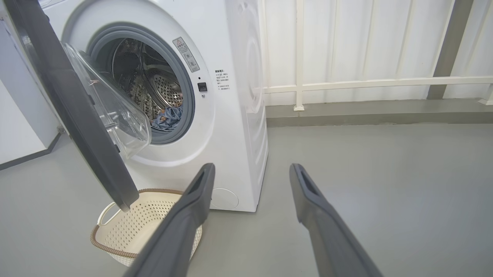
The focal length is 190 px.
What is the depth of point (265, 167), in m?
0.866
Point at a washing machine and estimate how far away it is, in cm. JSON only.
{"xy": [171, 50], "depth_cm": 43.8}
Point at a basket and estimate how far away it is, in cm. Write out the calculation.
Location: (120, 236)
Edges: (106, 251), (152, 189)
Size in the image = √((152 − 106)² + (251 − 189)²) = 77 px
Real size ≈ 21.7 cm
Distance from the camera = focal length × real size ÷ size in the image = 190 × 21.7 ÷ 77 = 53.5 cm
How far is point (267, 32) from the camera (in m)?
1.132
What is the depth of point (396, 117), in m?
1.098
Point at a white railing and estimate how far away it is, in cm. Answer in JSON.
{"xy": [430, 80], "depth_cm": 105.8}
